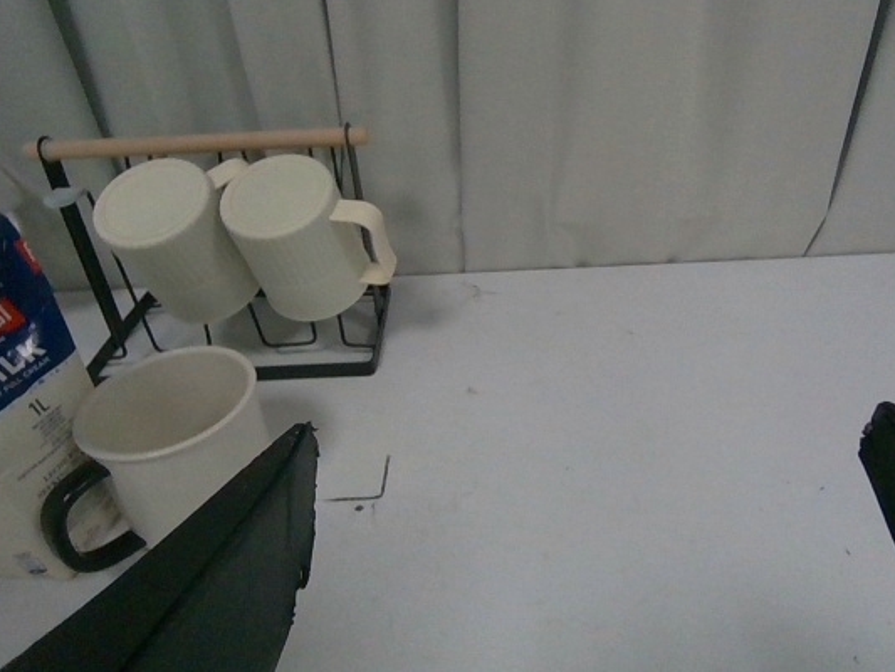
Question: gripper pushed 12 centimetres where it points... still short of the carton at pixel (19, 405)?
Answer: yes

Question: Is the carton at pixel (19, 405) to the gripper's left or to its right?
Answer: The carton at pixel (19, 405)? left.

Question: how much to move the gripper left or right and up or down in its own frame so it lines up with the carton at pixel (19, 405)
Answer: You'd move 25.4 centimetres to the left and 15.2 centimetres down.

